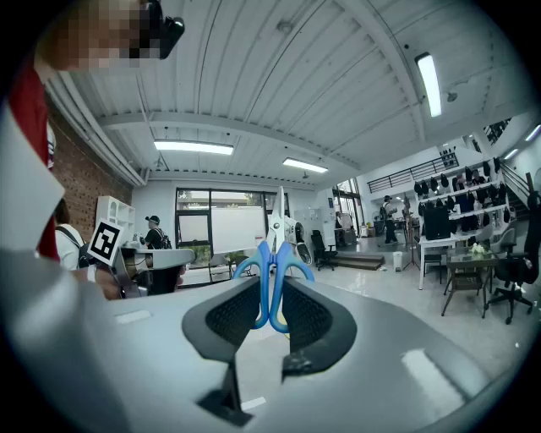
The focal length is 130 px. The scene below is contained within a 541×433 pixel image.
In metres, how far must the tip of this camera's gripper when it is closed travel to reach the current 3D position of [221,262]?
3.193

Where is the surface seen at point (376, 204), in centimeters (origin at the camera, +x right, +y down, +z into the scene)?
(484.4, -43.2, 487.6)

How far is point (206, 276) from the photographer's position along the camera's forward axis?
2719 millimetres

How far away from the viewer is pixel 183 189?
3.012 meters

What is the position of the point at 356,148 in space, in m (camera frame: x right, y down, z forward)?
(1.899, -1.467, 2.357)

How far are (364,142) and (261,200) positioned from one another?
3.174 metres

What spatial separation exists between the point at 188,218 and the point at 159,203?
0.852 meters

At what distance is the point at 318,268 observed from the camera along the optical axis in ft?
10.277

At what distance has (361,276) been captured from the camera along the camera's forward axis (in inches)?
89.56

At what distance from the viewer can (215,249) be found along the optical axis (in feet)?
10.392

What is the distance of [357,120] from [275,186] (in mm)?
2830

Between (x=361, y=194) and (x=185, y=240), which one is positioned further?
(x=361, y=194)

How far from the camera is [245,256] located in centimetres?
310.5

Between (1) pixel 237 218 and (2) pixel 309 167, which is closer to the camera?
(2) pixel 309 167

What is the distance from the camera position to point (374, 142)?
208.1cm

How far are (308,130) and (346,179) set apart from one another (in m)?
2.398

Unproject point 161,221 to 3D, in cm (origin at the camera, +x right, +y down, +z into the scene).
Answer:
(-268.1, 18.5, 251.8)

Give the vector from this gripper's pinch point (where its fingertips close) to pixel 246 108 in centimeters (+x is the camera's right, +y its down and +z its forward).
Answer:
(-33.4, -146.0, 128.9)

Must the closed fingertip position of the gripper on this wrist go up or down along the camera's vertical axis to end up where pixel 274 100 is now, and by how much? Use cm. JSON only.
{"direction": "up", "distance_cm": 149.9}

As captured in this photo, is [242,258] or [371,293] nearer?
[371,293]

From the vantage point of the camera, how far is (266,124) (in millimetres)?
1727

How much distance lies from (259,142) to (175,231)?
9.404 ft

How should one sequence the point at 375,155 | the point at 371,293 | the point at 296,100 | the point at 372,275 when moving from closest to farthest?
the point at 296,100 → the point at 371,293 → the point at 372,275 → the point at 375,155

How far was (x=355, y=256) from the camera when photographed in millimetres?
3071

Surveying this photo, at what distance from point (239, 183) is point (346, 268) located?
3.780 meters

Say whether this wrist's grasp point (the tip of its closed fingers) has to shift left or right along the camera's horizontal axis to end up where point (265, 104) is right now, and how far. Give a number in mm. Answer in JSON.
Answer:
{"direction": "left", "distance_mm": 71}

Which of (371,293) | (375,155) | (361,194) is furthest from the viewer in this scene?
(361,194)
